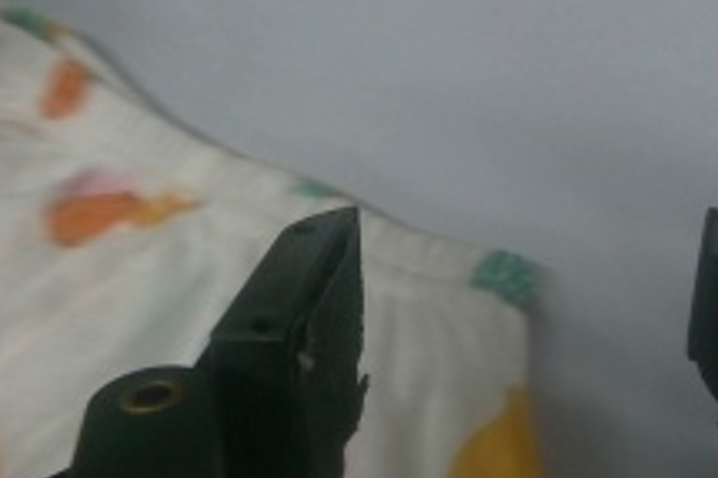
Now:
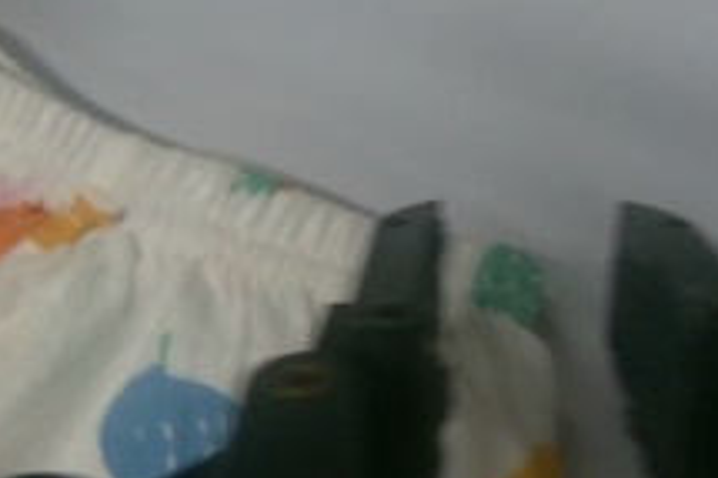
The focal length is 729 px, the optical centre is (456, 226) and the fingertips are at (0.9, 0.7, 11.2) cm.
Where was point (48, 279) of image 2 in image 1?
[140, 251]
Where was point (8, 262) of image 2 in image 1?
[108, 237]
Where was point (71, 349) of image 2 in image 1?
[160, 308]
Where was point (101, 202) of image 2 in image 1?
[186, 194]
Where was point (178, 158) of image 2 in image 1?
[251, 166]
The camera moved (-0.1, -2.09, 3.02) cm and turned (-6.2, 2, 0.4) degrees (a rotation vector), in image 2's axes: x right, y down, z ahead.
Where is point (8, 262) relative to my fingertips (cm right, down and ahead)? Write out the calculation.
Same point in image 1: (108, 237)
Lens distortion: small
With the camera's turn undone = (108, 237) rotated by (6.2, -2, -0.4) degrees = (74, 160)
Shift in y = 160 - 262 = -102 px
Pixels from centre = 160 - 226 = -66 px
Depth = (focal length * move down - pixels from centre * move ahead) / shift = (729 * (-2.09) - (-66) * 3.02) / (-102) = (-1523.61 - (-199.32)) / (-102) = -1324.29 / (-102) = 13.0 cm
Right of the camera = (x - centre x) * depth / focal length = (8 - 456) * 13.0 / 729 = -8.0 cm
Down from the camera = (y - centre y) * depth / focal length = (262 - 226) * 13.0 / 729 = 0.6 cm
From the fingertips = (right, down, depth) - fingertips = (-8.0, 0.6, 13.0) - (0.9, 0.7, 11.2) = (-8.9, -0.1, 1.8) cm
Would closing now pinch that exact spot? no
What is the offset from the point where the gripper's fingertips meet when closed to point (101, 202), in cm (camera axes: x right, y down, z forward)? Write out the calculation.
Same point in image 1: (186, 194)
Lens distortion: small
With the camera's turn undone = (186, 194) rotated by (6.2, -2, -0.4) degrees = (153, 115)
Shift in y = 115 - 202 = -87 px
Pixels from centre = 115 - 226 = -111 px
Depth = (focal length * move down - pixels from centre * move ahead) / shift = (729 * (-2.09) - (-111) * 3.02) / (-87) = (-1523.61 - (-335.22)) / (-87) = -1188.39 / (-87) = 13.7 cm
Right of the camera = (x - centre x) * depth / focal length = (101 - 456) * 13.7 / 729 = -6.7 cm
Down from the camera = (y - centre y) * depth / focal length = (202 - 226) * 13.7 / 729 = -0.5 cm
From the fingertips = (right, down, depth) - fingertips = (-6.7, -0.5, 13.7) - (0.9, 0.7, 11.2) = (-7.6, -1.2, 2.5) cm
Would closing now pinch that exact spot? no
